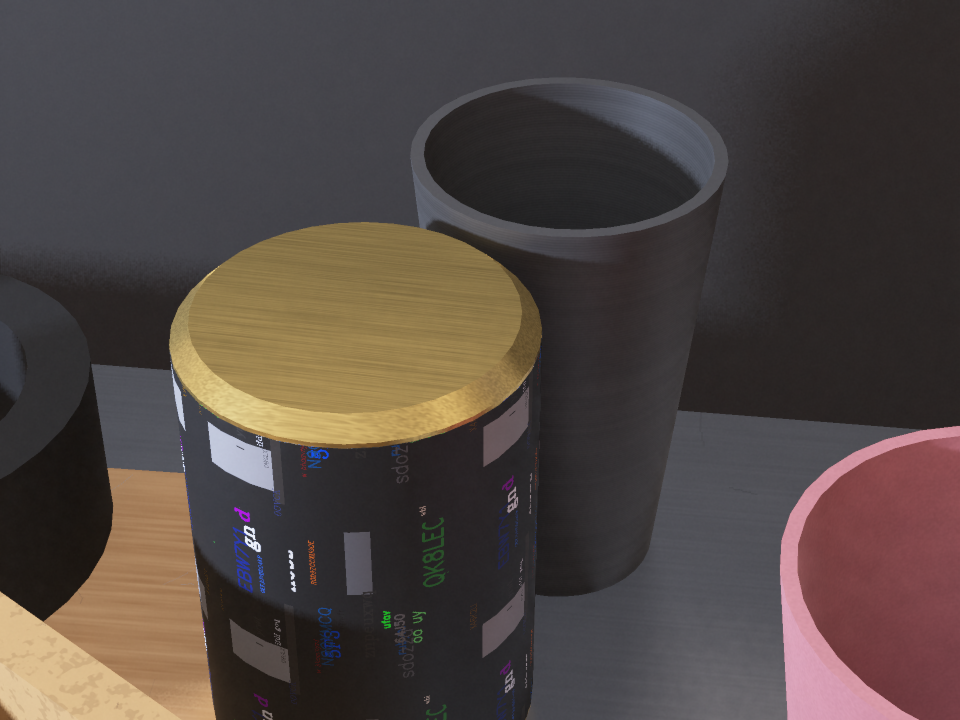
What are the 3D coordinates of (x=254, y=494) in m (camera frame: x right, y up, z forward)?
(-0.043, -0.026, 0.347)

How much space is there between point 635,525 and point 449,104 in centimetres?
11.2

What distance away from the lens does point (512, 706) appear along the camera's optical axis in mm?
401

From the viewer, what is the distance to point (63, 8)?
2.445 ft

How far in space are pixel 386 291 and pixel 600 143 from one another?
9.5cm

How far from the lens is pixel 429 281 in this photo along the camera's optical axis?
369 mm

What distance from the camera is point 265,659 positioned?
1.227ft

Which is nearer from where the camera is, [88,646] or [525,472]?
[525,472]

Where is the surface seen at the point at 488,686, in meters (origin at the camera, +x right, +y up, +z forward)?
(0.002, -0.069, 0.387)

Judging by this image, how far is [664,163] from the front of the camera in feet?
1.41

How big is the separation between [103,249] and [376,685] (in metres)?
0.48

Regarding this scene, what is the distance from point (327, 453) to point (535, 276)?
0.07 metres

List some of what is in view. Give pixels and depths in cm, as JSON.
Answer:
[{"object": "cup", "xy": [587, 285], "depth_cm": 38.7}]

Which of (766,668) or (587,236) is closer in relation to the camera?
(587,236)

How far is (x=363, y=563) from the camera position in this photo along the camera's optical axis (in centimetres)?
35.1

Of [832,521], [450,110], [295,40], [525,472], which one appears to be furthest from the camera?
[295,40]

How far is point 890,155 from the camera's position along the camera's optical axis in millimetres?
737

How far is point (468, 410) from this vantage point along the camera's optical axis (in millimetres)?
340
